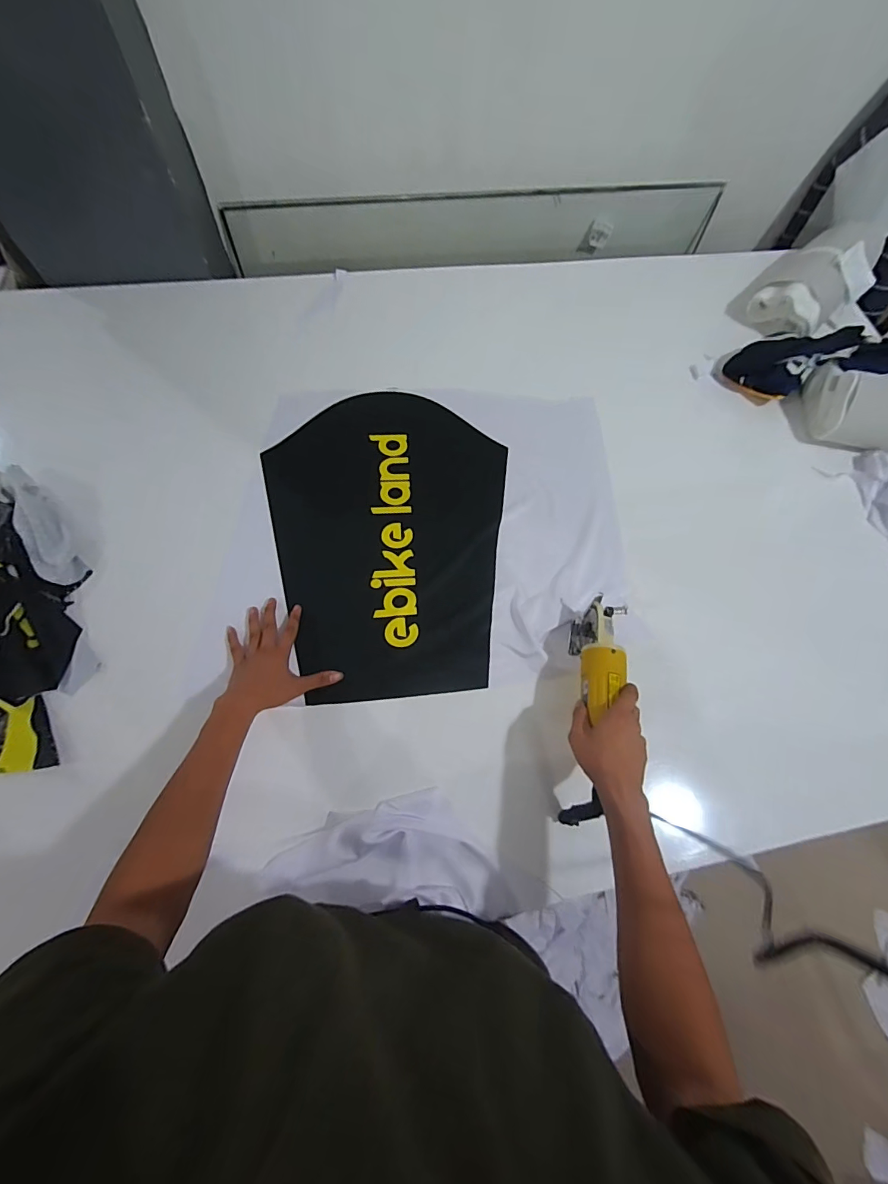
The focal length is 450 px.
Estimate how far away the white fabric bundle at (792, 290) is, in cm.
96.2
